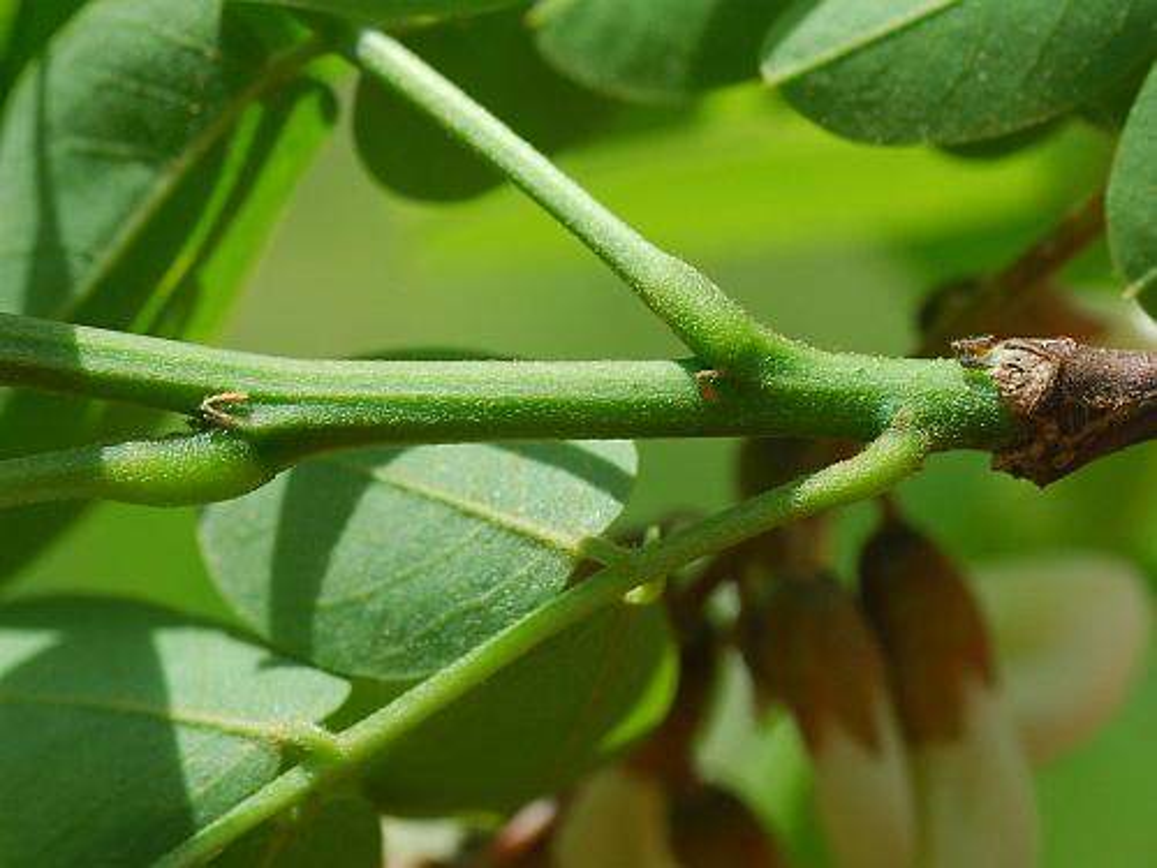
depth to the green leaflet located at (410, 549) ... 14 cm
